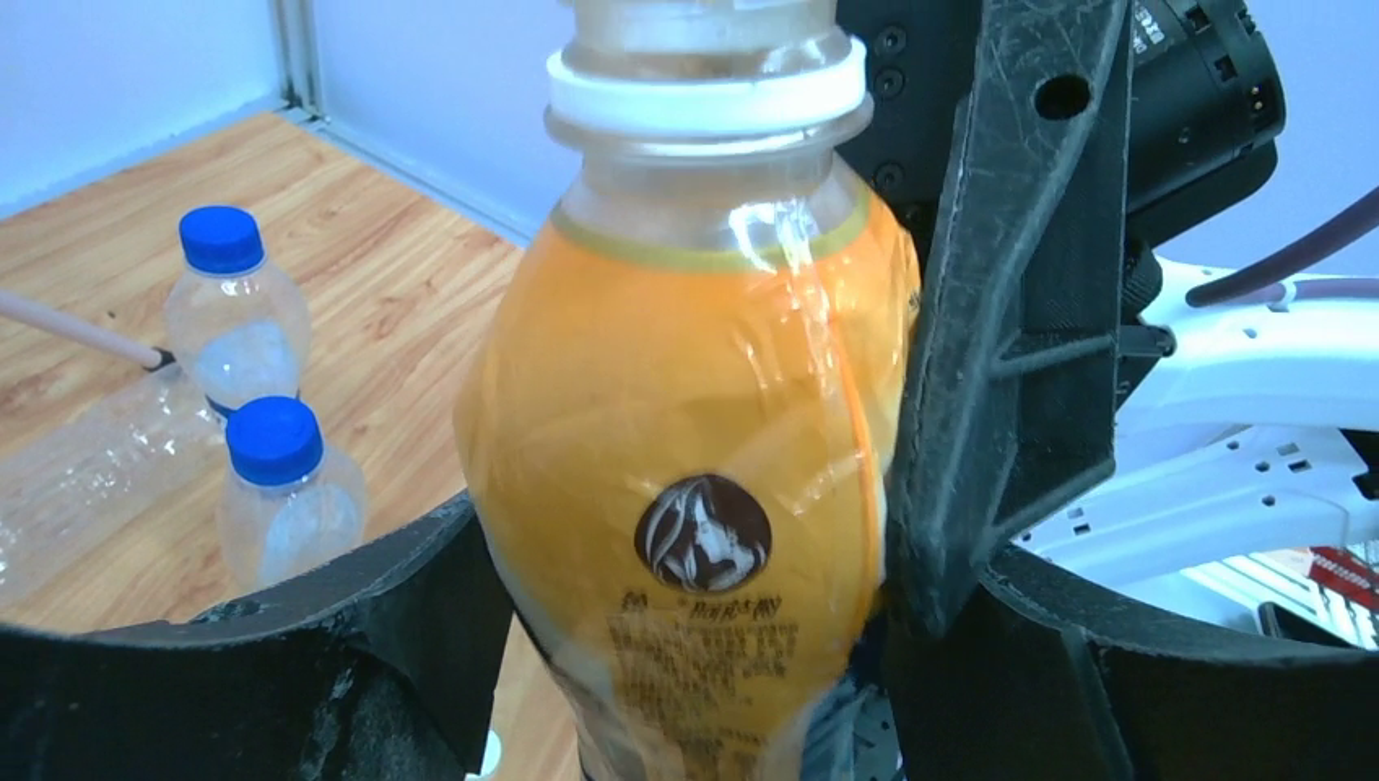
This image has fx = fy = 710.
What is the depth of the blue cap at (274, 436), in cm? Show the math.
Physical size ≈ 3.3 cm
Endpoints: (274, 397), (274, 485)
Size in the image = 485 - 397 = 88 px
Distance = focal length * physical size / size in the image = 710 * 3.3 / 88 = 26.6 cm
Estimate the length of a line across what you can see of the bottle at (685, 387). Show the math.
Physical size ≈ 4.9 cm
Endpoints: (475, 360), (896, 414)
Size in the image = sqrt((896 - 475)^2 + (414 - 360)^2) = 424 px
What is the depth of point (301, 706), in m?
0.062
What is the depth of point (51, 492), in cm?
36.9
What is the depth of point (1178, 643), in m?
0.062
